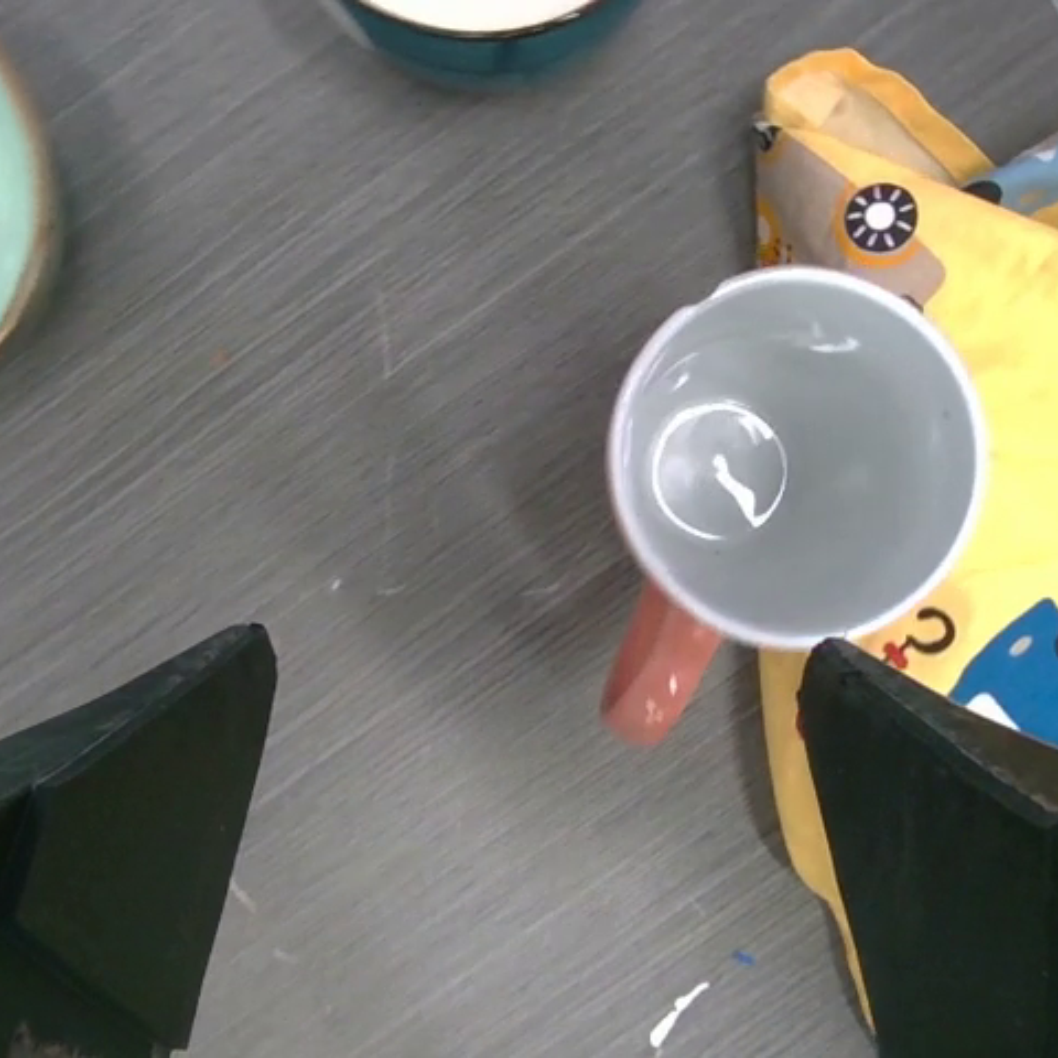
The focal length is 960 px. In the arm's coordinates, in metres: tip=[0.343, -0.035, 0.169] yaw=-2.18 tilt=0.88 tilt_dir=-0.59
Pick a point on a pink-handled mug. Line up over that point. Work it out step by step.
Pink-handled mug: pixel (794, 455)
Where the gripper would land: (547, 602)
Error right in the image ≈ 0.074 m
Error up in the image ≈ 0.046 m
Image right, in the arm's axes = (cos(yaw), sin(yaw)) = (cos(-2.18), sin(-2.18)) = (-0.572, -0.820)
Image up, in the arm's axes = (-sin(yaw), cos(yaw)) = (0.820, -0.572)
Move = error right * image right + error up * image up = 0.074 * (-0.572, -0.820) + 0.046 * (0.820, -0.572) = (-0.005, -0.087) m
Goal = tip + move = (0.343, -0.035) + (-0.005, -0.087) = (0.338, -0.122) m
Length of the move = sqrt((-0.005)^2 + (-0.087)^2) = 0.087 m
Already lined up (within 0.02 m)? 0.087 >= 0.02, so no
